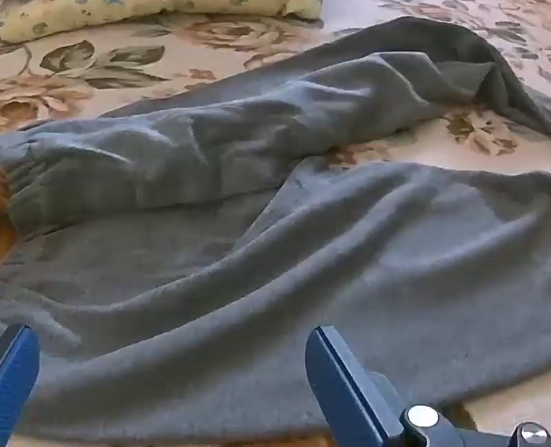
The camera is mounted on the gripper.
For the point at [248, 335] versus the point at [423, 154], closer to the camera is the point at [248, 335].
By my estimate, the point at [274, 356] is 249 mm from the camera.
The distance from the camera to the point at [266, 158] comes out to 335 mm.
